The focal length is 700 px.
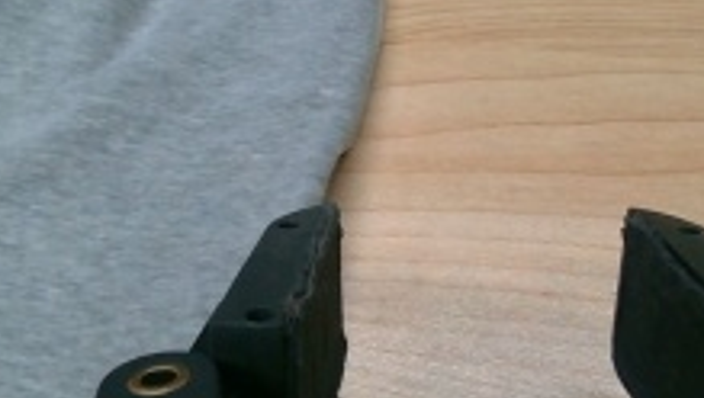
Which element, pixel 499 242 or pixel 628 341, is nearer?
pixel 628 341

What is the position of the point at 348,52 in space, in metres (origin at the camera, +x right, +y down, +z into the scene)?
(0.000, -0.036, 0.175)

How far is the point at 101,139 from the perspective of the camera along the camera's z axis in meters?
0.177

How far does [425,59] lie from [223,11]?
61 mm

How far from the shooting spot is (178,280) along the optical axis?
14.5 cm

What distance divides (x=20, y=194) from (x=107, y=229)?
0.027 metres

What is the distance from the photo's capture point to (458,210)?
144mm

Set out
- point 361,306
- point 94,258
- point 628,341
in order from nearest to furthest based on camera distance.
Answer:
1. point 628,341
2. point 361,306
3. point 94,258

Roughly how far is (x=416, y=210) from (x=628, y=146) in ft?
0.158

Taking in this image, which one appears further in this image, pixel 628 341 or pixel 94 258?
pixel 94 258

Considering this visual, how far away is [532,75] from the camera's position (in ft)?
0.541

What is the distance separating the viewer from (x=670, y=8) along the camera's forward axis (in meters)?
0.171

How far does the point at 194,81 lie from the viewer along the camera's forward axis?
0.184 m

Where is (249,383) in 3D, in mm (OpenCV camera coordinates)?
(-10, 19, 73)

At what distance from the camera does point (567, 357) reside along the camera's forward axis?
0.392ft

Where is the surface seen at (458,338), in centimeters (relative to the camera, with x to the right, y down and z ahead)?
(2.0, 2.6, 12.6)

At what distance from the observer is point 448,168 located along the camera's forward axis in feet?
0.499

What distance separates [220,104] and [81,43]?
1.96 inches

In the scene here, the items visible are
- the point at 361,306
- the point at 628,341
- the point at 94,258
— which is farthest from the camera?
the point at 94,258

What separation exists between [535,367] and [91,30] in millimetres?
151

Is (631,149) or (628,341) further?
(631,149)

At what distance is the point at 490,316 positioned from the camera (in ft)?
0.418
